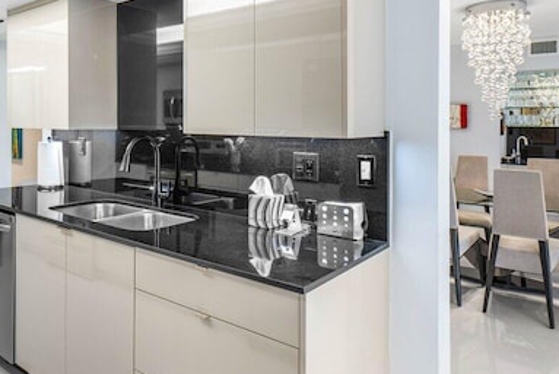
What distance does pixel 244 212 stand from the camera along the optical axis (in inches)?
93.5

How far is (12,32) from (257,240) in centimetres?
240

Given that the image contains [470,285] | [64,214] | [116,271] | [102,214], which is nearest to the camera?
[116,271]

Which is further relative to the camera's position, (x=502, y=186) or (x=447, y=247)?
(x=502, y=186)

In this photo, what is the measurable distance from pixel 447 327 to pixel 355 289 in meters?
0.57

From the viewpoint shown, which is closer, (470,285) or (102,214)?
(102,214)

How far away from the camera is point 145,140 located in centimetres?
284

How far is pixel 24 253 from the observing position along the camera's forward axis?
91.0 inches

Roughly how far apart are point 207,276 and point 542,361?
2.45 meters

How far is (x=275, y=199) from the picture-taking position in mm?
2085

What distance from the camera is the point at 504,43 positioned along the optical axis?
456 cm

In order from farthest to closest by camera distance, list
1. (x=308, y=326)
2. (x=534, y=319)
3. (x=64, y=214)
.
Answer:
(x=534, y=319) > (x=64, y=214) > (x=308, y=326)

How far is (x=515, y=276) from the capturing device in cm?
465

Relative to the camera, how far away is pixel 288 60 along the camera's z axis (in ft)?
5.93

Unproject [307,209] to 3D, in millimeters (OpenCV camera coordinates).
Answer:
(117, 100, 2197)

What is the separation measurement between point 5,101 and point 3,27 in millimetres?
837

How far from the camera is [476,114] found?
22.4 feet

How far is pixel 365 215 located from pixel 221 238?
62 cm

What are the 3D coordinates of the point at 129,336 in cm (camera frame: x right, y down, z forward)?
(-61, 60, 185)

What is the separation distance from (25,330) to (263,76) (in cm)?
184

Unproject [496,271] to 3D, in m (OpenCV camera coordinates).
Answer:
(1.91, 0.73, 4.59)

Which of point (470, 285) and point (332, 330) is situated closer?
point (332, 330)

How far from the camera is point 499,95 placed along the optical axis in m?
4.96
